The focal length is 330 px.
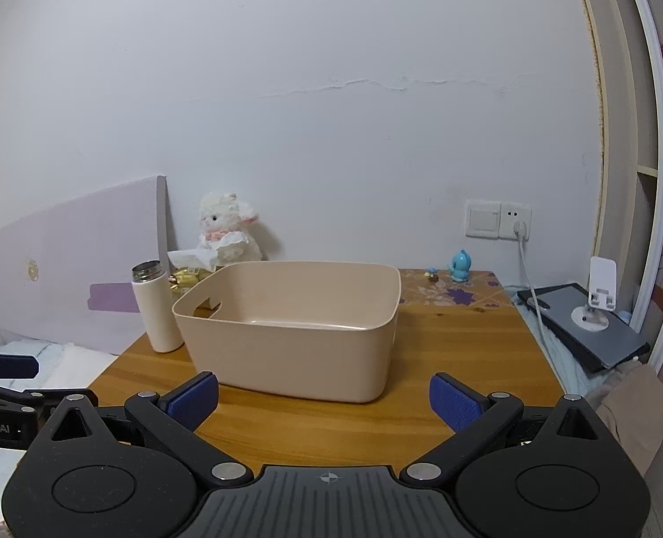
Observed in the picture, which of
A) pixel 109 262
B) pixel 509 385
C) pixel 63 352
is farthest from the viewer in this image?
pixel 63 352

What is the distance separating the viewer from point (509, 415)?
0.236 ft

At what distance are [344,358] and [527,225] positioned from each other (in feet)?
2.063

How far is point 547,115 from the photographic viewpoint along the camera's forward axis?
60.2cm

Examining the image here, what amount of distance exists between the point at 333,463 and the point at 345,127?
0.666 metres

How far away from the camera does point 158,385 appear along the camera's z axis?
426mm

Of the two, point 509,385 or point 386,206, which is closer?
point 509,385

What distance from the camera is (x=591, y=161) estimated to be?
61.1 cm

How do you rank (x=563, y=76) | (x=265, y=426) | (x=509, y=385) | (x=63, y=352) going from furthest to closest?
(x=63, y=352) → (x=563, y=76) → (x=509, y=385) → (x=265, y=426)

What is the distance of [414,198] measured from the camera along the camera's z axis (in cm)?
74.2

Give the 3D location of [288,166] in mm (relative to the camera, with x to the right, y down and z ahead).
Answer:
(-102, -246, 762)

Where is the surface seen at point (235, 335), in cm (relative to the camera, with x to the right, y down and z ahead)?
(-11.1, 7.6, 36.5)

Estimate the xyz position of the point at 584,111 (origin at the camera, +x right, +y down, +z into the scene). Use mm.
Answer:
(623, -412, 569)

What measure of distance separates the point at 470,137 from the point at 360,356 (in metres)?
0.589

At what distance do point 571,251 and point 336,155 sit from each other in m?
0.654

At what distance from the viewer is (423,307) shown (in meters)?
0.609

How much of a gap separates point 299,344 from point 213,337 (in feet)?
0.370

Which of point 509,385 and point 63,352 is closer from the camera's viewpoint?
point 509,385

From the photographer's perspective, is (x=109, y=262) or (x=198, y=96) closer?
(x=198, y=96)

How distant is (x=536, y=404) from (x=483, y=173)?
53.7 centimetres

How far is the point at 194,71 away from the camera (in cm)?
69.3

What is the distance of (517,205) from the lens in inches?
27.43

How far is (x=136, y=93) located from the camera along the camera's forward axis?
2.397ft
